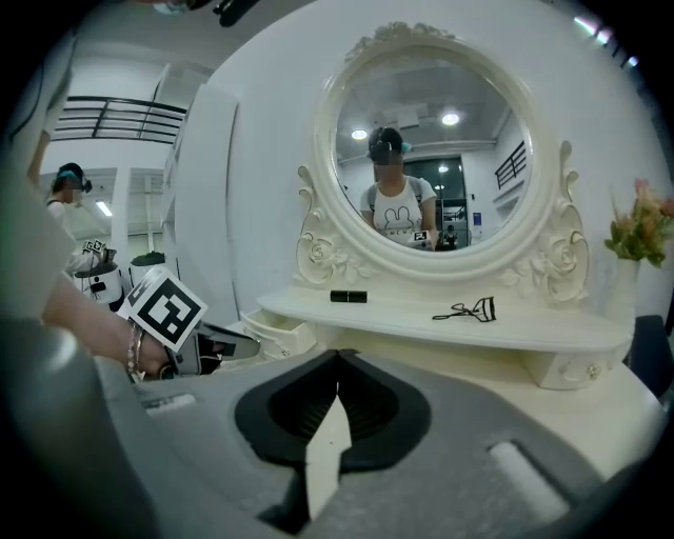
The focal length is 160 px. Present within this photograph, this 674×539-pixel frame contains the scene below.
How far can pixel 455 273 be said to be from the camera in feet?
0.78

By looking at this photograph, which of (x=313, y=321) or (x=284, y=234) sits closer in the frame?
(x=313, y=321)

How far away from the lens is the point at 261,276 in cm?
58.7

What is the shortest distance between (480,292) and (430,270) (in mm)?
102

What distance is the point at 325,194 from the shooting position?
1.118ft

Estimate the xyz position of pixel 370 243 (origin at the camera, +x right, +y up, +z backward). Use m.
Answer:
(0.064, 0.052, -0.309)

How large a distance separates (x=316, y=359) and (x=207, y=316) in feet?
2.67

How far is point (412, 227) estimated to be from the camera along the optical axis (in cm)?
29.3

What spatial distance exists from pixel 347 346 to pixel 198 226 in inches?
30.42

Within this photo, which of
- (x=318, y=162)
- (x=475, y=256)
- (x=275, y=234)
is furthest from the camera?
(x=275, y=234)

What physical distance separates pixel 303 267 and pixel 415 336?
1.025 ft

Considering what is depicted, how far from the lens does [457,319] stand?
7.80 inches

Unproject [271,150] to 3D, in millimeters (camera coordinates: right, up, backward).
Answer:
(-244, 438, -473)

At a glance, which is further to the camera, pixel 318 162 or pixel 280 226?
pixel 280 226

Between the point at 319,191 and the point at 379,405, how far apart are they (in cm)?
38.6

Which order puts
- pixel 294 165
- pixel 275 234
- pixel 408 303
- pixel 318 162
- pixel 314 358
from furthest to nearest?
pixel 275 234
pixel 294 165
pixel 318 162
pixel 408 303
pixel 314 358

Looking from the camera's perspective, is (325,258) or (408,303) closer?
(408,303)

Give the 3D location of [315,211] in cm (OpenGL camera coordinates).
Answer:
(-5.5, 14.3, -36.9)

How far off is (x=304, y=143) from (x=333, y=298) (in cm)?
45.2

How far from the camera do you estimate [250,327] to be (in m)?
0.27

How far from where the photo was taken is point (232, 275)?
71.8 centimetres

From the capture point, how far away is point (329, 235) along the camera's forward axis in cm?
36.9

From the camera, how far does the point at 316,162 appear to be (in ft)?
1.12
